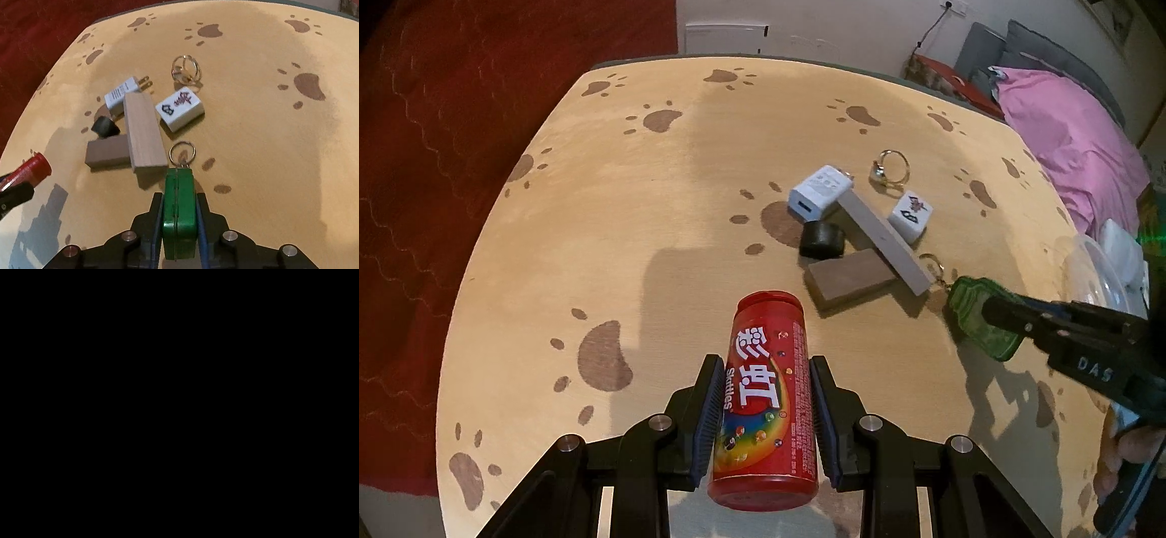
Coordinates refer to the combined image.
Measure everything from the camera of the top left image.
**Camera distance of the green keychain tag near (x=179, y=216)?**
0.099 m or so.

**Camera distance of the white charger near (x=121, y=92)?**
0.211 m or so.

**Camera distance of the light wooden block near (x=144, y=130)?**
0.182 m or so.

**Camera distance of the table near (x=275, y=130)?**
0.166 m or so.

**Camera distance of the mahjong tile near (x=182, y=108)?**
0.180 m or so.

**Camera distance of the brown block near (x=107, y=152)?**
0.188 m or so.

